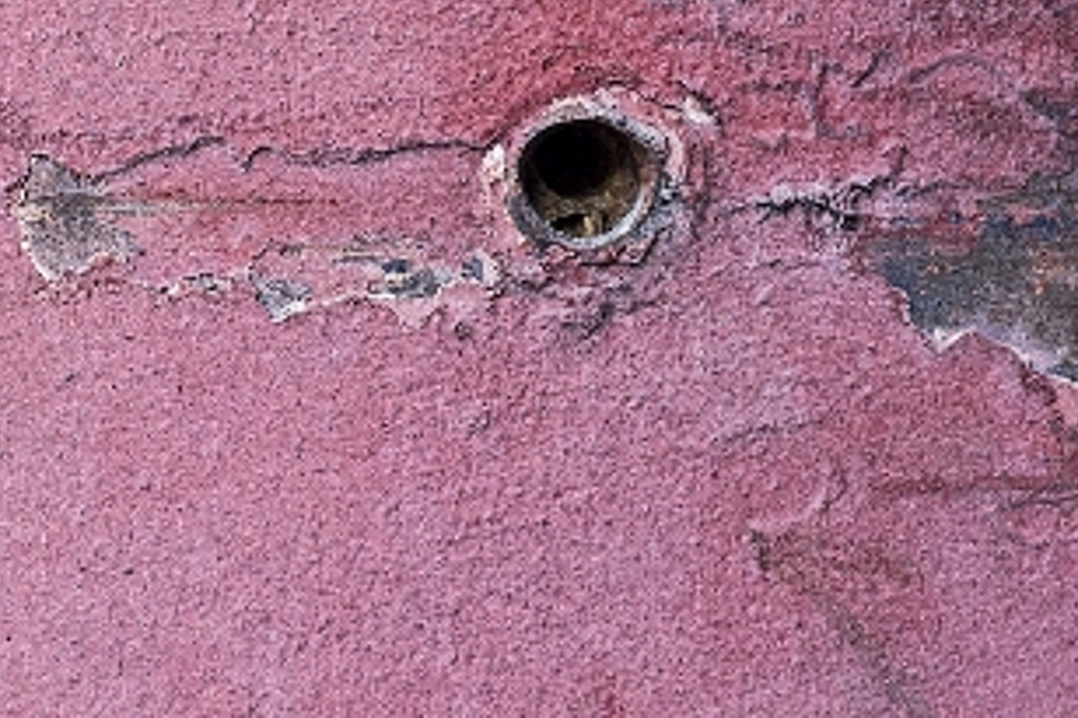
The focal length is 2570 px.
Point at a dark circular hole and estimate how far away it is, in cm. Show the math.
Position in the image: (586, 176)
Opposite edges: (519, 176), (652, 176)
Span in pixels = 652 - 519 = 133 px
Real span ≈ 1.9 cm
Depth = focal length · real span / span in pixels = 2570 · 1.9 / 133 = 36.7 cm
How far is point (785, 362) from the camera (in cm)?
35.9
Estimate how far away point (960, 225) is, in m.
0.359
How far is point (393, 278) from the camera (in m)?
0.357
